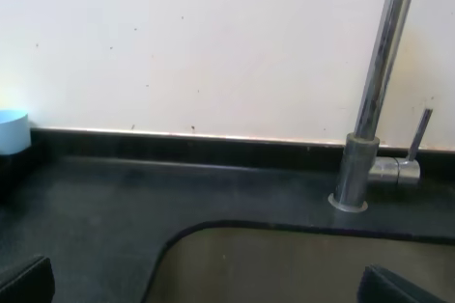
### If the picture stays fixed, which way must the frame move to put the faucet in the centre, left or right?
right

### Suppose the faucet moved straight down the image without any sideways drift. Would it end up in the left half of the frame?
no

